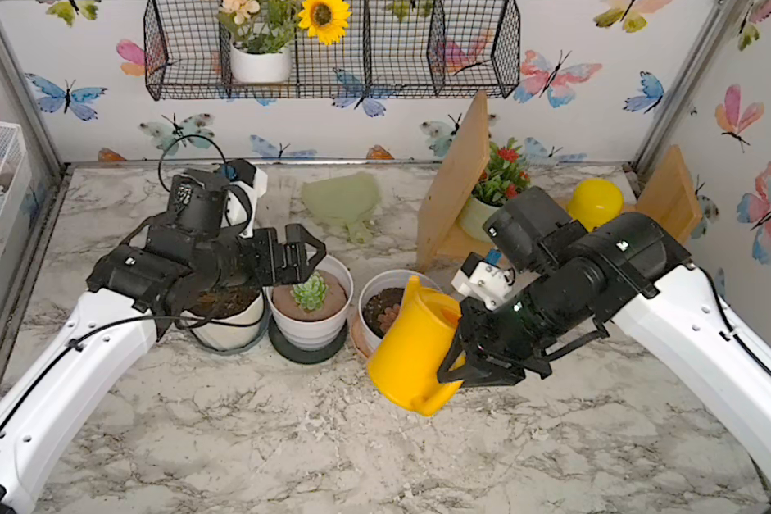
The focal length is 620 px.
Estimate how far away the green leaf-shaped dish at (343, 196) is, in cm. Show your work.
Edges: (308, 179), (378, 214)
Physical size ≈ 15.2 cm
Size in the image = sqrt((378 - 308)^2 + (214 - 179)^2) = 78 px
Depth = focal length * physical size / size in the image = 620 * 15.2 / 78 = 120.8 cm
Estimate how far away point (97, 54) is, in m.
1.064
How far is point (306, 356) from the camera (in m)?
0.953
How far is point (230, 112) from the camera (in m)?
1.180
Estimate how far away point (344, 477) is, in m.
0.857
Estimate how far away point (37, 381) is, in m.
0.466
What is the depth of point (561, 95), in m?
1.153
